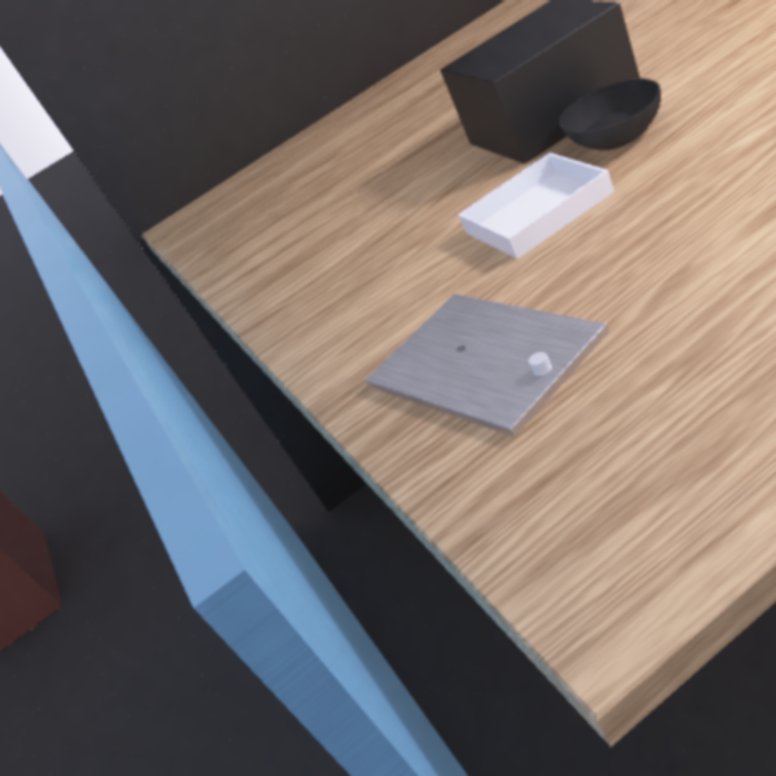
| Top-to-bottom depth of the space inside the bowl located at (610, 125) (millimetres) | 26 |
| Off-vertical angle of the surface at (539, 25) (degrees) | 90 |
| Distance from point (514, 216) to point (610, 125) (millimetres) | 155 |
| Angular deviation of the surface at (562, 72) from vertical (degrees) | 0 |
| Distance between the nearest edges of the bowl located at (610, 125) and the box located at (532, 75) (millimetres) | 9 |
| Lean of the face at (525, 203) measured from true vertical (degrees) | 88 |
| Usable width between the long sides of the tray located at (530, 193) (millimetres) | 90 |
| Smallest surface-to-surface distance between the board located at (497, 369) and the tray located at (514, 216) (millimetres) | 66 |
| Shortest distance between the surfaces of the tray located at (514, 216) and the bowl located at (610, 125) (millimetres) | 25 |
